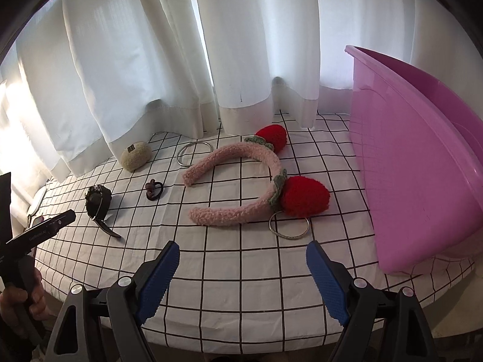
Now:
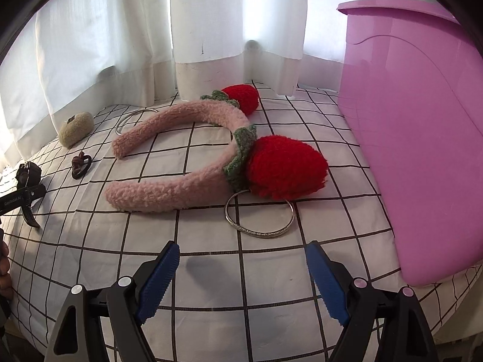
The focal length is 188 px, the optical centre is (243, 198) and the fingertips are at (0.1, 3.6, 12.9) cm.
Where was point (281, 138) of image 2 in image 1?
[301, 179]
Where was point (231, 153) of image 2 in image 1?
[272, 191]
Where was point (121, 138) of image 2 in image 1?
[189, 172]
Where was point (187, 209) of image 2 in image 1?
[246, 223]
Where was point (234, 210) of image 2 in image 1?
[274, 223]
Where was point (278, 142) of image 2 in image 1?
[299, 183]
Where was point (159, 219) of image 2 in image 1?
[227, 229]
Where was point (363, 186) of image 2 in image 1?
[358, 204]
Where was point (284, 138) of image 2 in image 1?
[303, 178]
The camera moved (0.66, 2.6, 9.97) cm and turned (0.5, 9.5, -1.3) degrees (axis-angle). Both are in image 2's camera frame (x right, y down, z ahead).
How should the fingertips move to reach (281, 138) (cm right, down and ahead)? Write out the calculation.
Match in image 1: (301, 179)
Lens distortion: too large to triangulate
Estimated depth ≈ 14.1 cm
Right of the camera ≈ 3.1 cm
Down from the camera ≈ -4.8 cm
Offset = (right, down, depth) − fingertips = (3.1, -4.8, 14.1) − (0.1, 3.6, 12.9) = (3.0, -8.4, 1.2) cm
Between the fingers? no
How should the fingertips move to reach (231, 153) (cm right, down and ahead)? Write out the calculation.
Match in image 1: (272, 191)
Lens distortion: small
Without the rotation = (272, 191) rotated by (-0.5, -9.5, 1.3) degrees = (241, 193)
Disparity in y = 193 − 153 = 40 px
Pixels from centre = 193 − 198 = -5 px
Depth = (focal length × move down − pixels from centre × move ahead) / disparity = (188 × 2.6 − (-5) × 9.97) / 40 = (488.8 − (-49.85)) / 40 = 538.65 / 40 = 13.5 cm
Right of the camera = (x − centre x) × depth / focal length = (231 − 243) × 13.5 / 188 = -0.9 cm
Down from the camera = (y − centre y) × depth / focal length = (153 − 198) × 13.5 / 188 = -3.2 cm
Offset = (right, down, depth) − fingertips = (-0.9, -3.2, 13.5) − (0.1, 3.6, 12.9) = (-1.0, -6.8, 0.6) cm
Between the fingers? no
